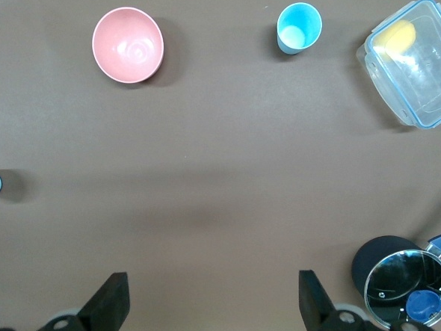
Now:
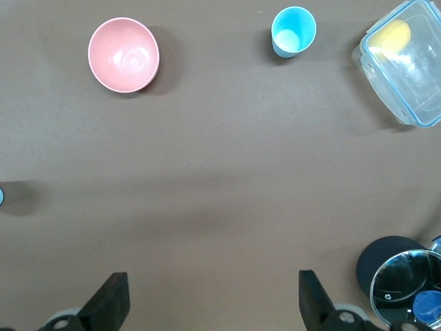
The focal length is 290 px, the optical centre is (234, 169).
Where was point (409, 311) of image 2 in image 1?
[401, 310]
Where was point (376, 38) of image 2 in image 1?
[381, 38]
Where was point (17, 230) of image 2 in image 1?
[16, 217]
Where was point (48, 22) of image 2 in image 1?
[53, 9]
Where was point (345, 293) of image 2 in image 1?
[340, 291]
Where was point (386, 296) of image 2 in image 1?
[380, 294]
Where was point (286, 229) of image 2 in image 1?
[284, 225]
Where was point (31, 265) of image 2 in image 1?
[28, 252]
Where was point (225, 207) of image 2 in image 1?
[224, 201]
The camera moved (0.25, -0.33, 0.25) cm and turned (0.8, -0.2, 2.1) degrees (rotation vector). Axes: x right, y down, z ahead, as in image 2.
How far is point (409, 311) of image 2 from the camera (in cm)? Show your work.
Match in image 1: (401, 310)
Lens distortion: small
Corrected for the turn = (401, 310) rotated by (-0.8, 0.2, -2.1) degrees = (409, 309)
Disparity in y = 309 - 311 = -2 px, too small to triangulate
Depth ≈ 57.5 cm
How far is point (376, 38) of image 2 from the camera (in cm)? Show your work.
Match in image 1: (381, 38)
Lens distortion: small
Corrected for the turn = (381, 38) rotated by (-0.8, 0.2, -2.1) degrees = (377, 37)
Disparity in x = 377 - 376 = 1 px, too small to triangulate
Depth ≈ 51.6 cm
